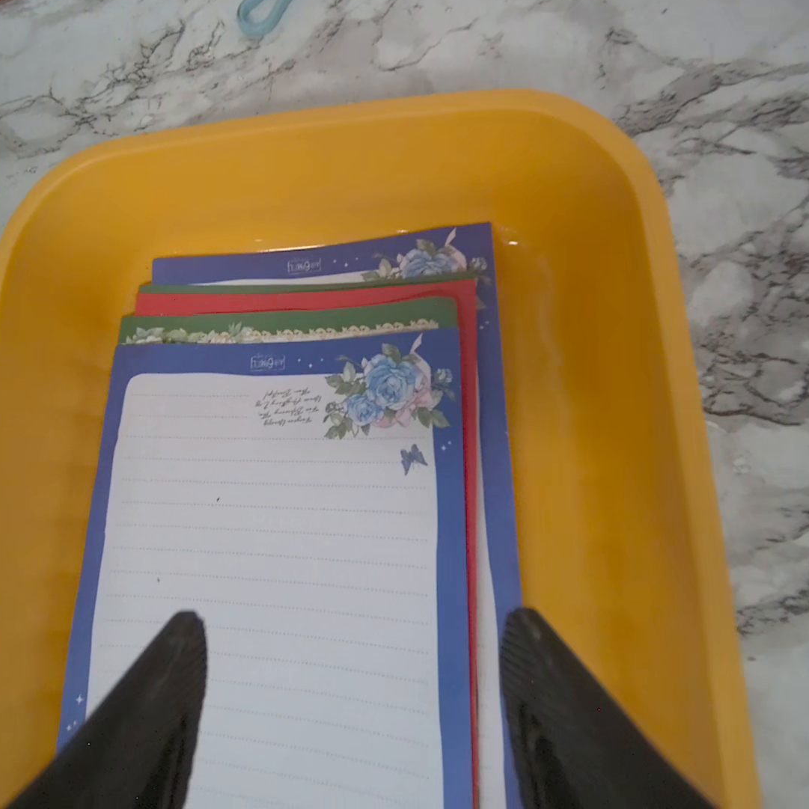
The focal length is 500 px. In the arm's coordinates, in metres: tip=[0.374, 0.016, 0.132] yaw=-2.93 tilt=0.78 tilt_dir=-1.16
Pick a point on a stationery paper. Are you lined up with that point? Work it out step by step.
Stationery paper: at (279, 532)
Spot straight below the gripper: (395, 581)
Gap right in the picture ≈ -0.049 m
Gap up in the picture ≈ 0.017 m
Picture right, in the arm's axes = (cos(yaw), sin(yaw)) = (cos(-2.93), sin(-2.93)) = (-0.978, -0.210)
Picture up, in the arm's axes = (-sin(yaw), cos(yaw)) = (0.210, -0.978)
Move = gap right · picture right + gap up · picture up = -0.049 · (-0.978, -0.210) + 0.017 · (0.210, -0.978) = (0.051, -0.006) m
New position = tip + move = (0.374, 0.016) + (0.051, -0.006) = (0.425, 0.010) m
Length of the move = √(0.051² + (-0.006)²) = 0.051 m
Lined up (within 0.02 m)? 0.051 ≥ 0.02, so no
